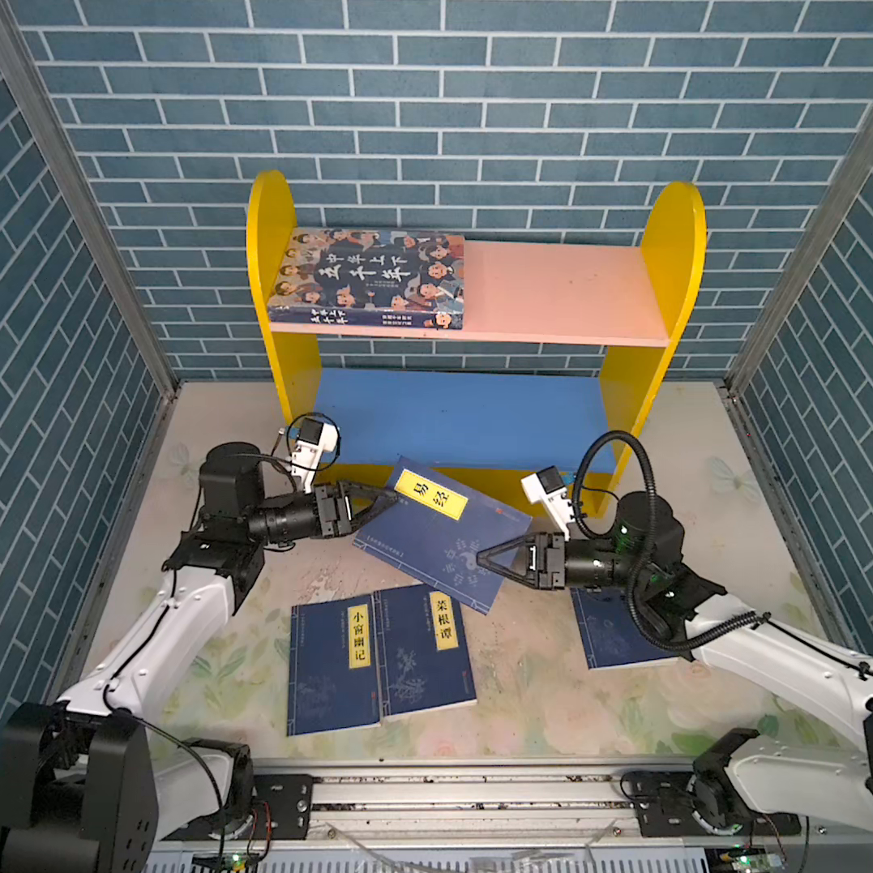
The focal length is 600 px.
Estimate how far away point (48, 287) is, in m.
0.898
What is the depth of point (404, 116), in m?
0.880
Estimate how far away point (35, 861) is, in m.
0.405
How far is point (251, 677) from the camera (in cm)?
86.1
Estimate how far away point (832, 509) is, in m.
0.993
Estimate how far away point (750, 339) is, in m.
1.203
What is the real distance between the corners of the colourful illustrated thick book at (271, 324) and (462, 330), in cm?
23.3
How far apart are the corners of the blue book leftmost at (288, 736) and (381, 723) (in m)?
0.127
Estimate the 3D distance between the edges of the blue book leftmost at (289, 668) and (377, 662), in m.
0.127
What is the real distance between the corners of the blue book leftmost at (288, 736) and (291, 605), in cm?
18.2
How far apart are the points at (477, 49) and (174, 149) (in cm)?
47.9
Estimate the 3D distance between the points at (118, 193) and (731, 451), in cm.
118.4
